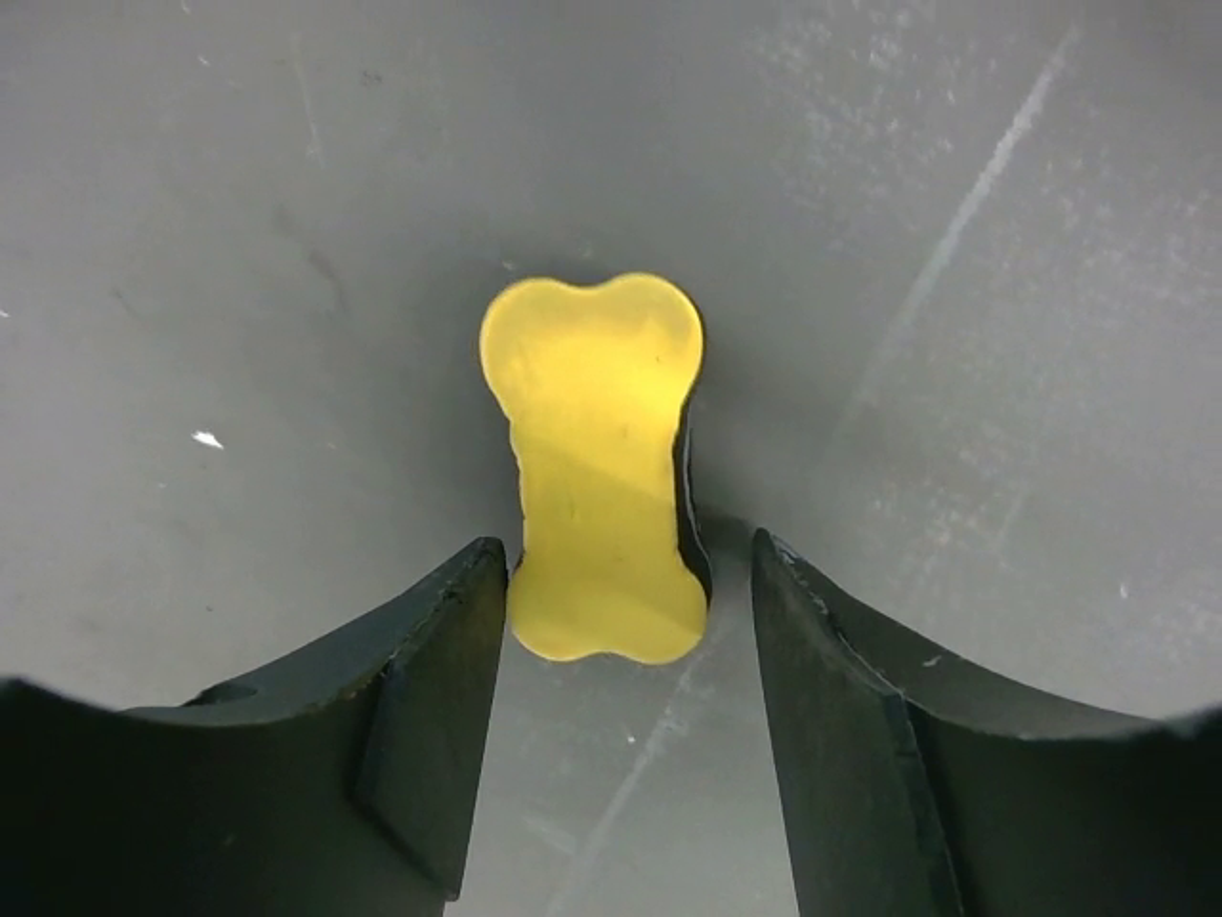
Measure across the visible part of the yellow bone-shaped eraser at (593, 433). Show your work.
True size ≈ 6.8 cm
Opposite edges: (590, 286), (599, 655)
Size in pixels = √((599 - 590)² + (655 - 286)²) = 369 px
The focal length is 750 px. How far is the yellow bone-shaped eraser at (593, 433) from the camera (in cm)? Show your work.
Depth = focal length × true size / size in pixels = 750 × 6.8 / 369 = 13.8 cm
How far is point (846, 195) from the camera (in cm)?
13.3
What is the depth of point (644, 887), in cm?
17.9
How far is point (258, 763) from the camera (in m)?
0.051
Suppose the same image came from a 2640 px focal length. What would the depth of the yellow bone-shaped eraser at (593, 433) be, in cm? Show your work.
Depth = focal length × true size / size in pixels = 2640 × 6.8 / 369 = 48.7 cm
